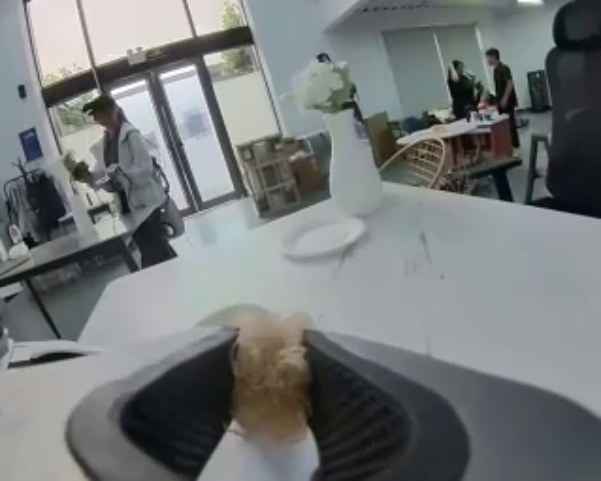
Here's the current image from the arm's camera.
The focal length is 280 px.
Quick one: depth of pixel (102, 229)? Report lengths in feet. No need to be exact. 5
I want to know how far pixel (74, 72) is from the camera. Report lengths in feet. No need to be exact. 10
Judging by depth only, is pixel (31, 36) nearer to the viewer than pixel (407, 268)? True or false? false
